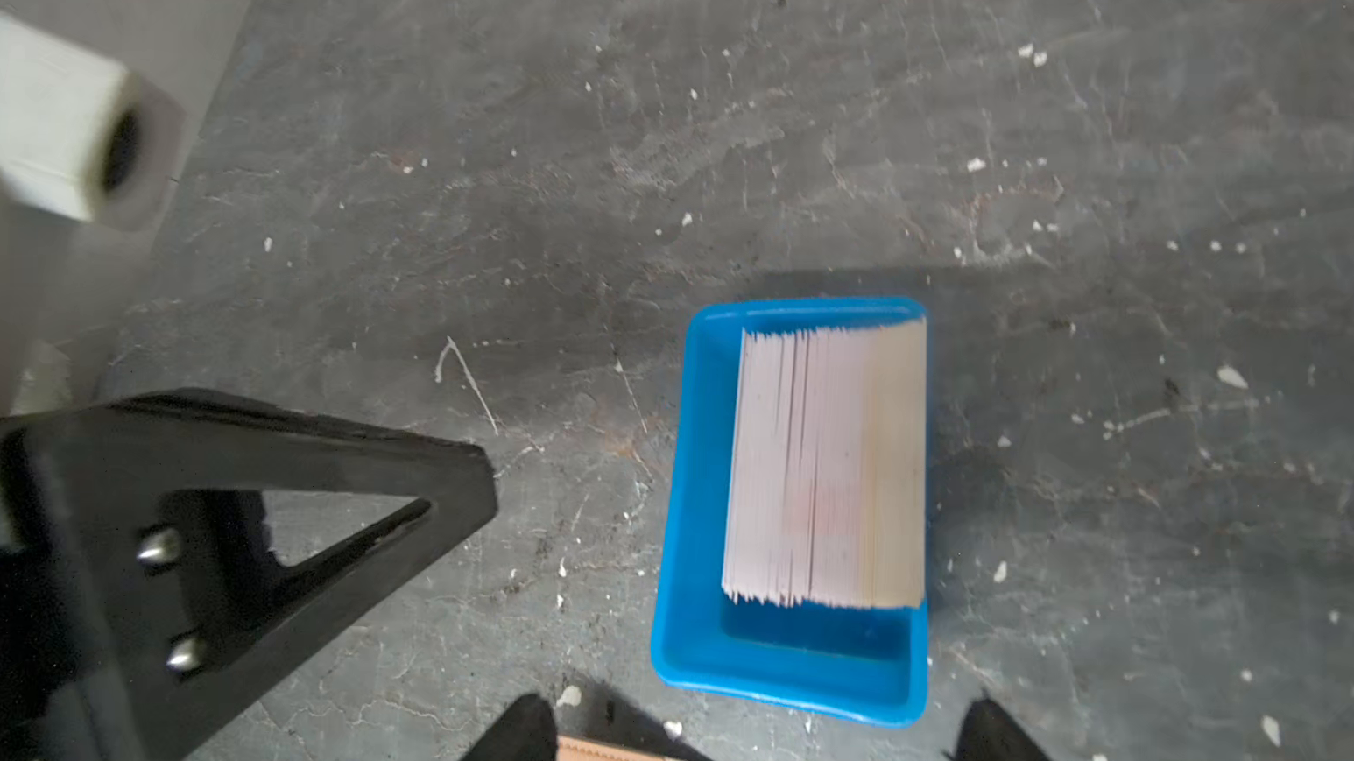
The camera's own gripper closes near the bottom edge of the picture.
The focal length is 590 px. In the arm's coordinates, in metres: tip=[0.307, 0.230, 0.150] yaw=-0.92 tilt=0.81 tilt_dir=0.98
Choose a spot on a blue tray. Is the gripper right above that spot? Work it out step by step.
Blue tray: at (826, 659)
Spot straight below the gripper: (879, 646)
Gap right in the image ≈ -0.019 m
Gap up in the image ≈ -0.005 m
Image right, in the arm's axes = (cos(yaw), sin(yaw)) = (cos(-0.92), sin(-0.92)) = (0.606, -0.796)
Image up, in the arm's axes = (-sin(yaw), cos(yaw)) = (0.796, 0.606)
Move = gap right * image right + gap up * image up = -0.019 * (0.606, -0.796) + (-0.005) * (0.796, 0.606) = (-0.015, 0.012) m
New position = tip + move = (0.307, 0.230) + (-0.015, 0.012) = (0.292, 0.242) m
Distance to move = sqrt((-0.015)^2 + 0.012^2) = 0.019 m
Lined up (within 0.02 m)? 0.019 < 0.02, so yes
